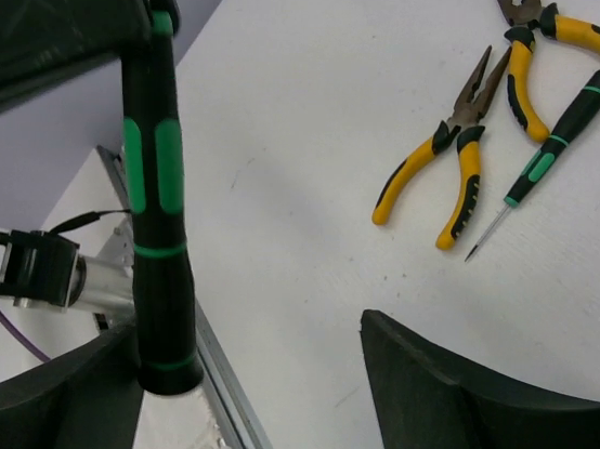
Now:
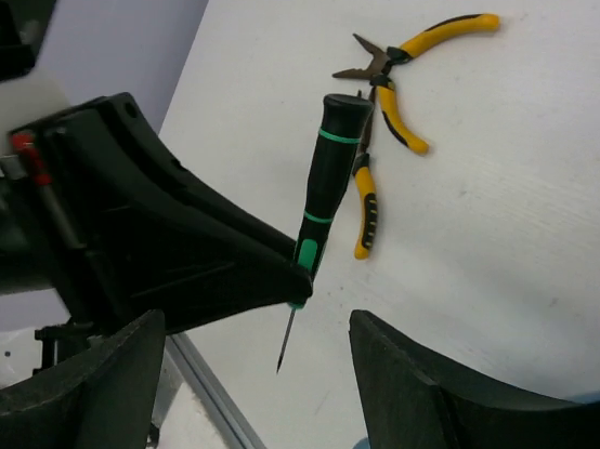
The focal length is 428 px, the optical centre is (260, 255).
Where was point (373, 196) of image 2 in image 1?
[477, 179]
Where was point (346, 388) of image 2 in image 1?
hidden
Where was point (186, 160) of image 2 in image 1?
[225, 77]
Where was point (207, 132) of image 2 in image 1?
[260, 49]
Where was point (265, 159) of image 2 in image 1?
[334, 100]
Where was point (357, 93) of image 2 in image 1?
[484, 49]
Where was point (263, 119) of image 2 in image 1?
[341, 51]
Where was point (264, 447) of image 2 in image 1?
[260, 425]
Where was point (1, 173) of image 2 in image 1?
moved
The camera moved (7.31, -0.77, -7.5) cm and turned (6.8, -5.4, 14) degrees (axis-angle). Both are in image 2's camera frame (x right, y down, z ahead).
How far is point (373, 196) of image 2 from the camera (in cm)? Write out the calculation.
Same point in image 1: (477, 179)
Lens distortion: small
With the camera's turn undone = (477, 179) rotated by (-6.8, 5.4, -14) degrees = (505, 171)
Parallax in x = 505 − 373 = 132 px
Pixels from centre = 505 − 260 = 245 px
Depth = (focal length × move right − pixels from centre × move ahead) ÷ parallax = (428 × 7.31 − 245 × (-7.5)) ÷ 132 = (3128.68 − (-1837.5)) ÷ 132 = 4966.18 ÷ 132 = 37.6 cm
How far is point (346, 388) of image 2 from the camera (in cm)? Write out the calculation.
Same point in image 1: hidden, so can't triangulate
Depth ≈ 37.4 cm
